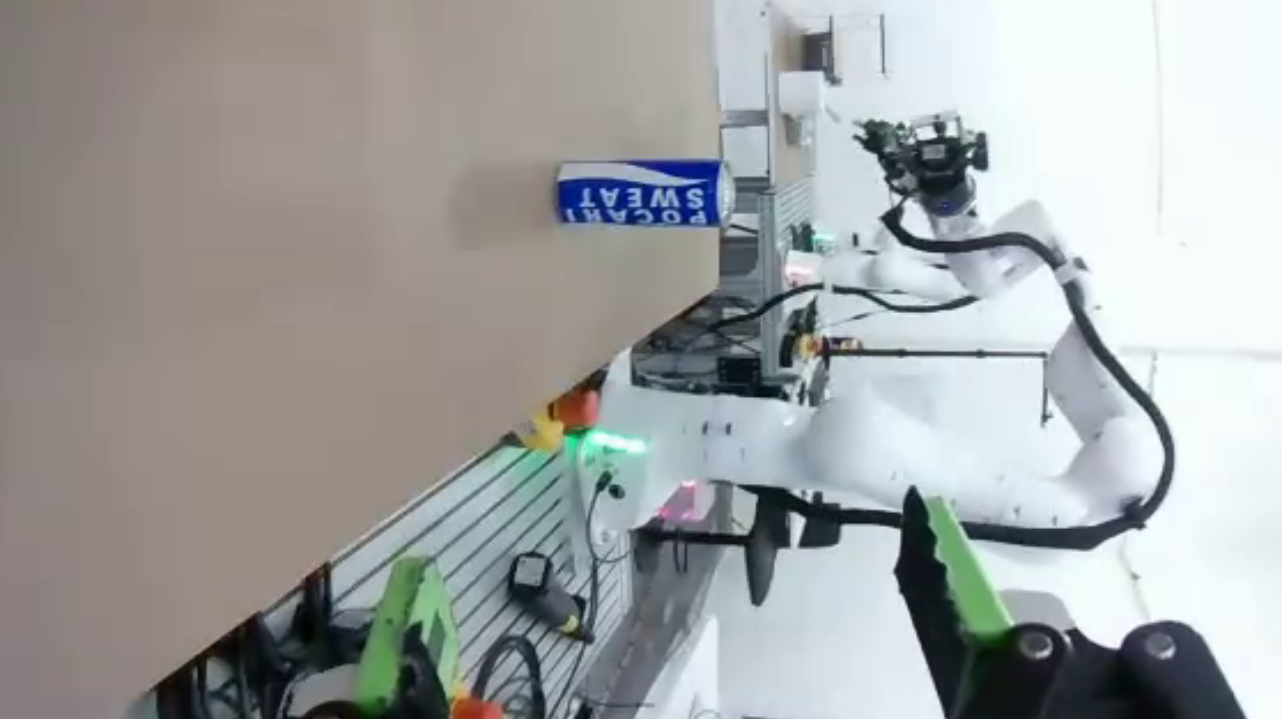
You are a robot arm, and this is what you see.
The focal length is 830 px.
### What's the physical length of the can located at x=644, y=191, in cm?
~13.2 centimeters

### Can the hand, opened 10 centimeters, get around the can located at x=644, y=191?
Yes

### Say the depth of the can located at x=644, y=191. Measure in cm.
~61.4 centimeters

